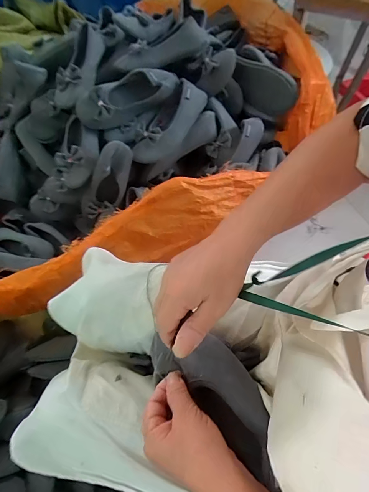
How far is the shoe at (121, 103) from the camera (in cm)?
70.4
